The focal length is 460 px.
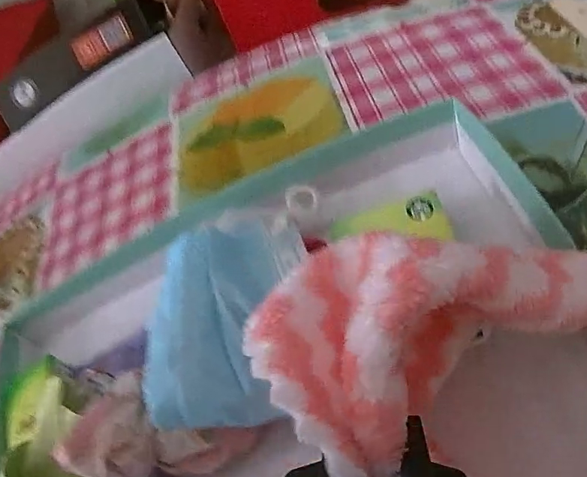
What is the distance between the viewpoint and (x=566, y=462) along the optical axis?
12.2 cm

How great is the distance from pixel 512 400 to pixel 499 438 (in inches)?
0.57

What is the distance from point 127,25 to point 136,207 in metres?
0.208

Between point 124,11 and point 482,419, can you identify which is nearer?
point 482,419

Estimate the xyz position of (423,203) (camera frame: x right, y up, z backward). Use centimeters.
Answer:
(5.1, 1.5, -17.9)

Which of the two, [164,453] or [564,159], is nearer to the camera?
[164,453]

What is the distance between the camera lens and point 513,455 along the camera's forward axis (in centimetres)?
13.1

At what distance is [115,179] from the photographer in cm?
32.5

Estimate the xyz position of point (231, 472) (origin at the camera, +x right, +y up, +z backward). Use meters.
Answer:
(-0.028, -0.093, -0.168)

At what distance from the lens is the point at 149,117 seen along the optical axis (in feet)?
1.162

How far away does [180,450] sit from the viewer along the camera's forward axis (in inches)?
5.79

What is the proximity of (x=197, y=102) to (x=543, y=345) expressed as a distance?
28.9 centimetres

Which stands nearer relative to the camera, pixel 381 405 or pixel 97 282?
pixel 381 405

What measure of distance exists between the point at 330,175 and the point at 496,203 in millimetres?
79

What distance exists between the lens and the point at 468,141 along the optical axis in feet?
0.666

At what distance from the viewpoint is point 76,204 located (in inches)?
13.04

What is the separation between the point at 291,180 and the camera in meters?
0.222

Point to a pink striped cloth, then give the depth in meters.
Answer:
(403, 319), 0.098 meters
